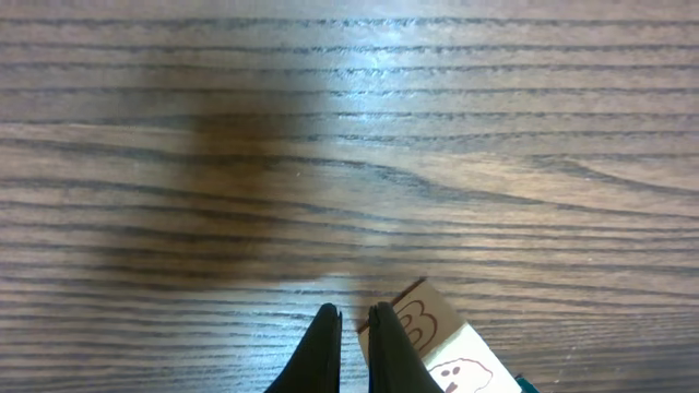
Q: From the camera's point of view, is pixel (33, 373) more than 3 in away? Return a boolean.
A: true
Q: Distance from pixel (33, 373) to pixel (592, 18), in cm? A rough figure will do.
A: ~20 cm
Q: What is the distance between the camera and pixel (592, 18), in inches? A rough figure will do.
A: ~4 in
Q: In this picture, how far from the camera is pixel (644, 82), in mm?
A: ~119 mm
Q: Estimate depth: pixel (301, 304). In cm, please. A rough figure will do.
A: ~11 cm
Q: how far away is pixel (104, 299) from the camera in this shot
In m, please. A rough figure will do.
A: ~0.10 m
